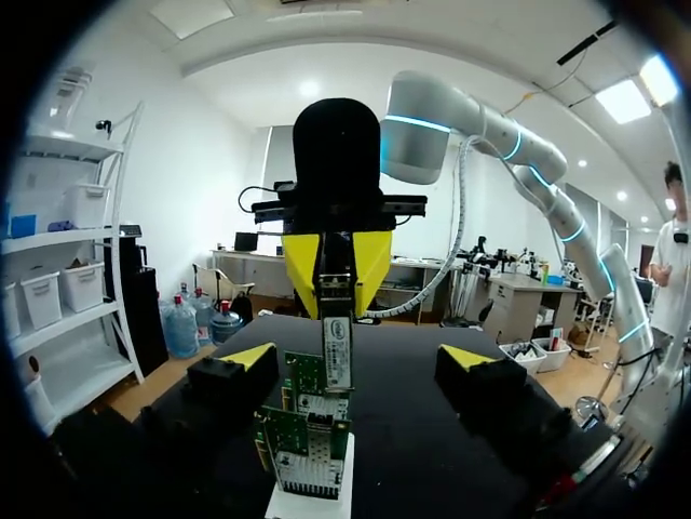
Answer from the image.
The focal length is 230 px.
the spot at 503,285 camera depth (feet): 5.4
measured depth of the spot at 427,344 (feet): 1.8
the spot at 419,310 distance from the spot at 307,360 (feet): 9.0
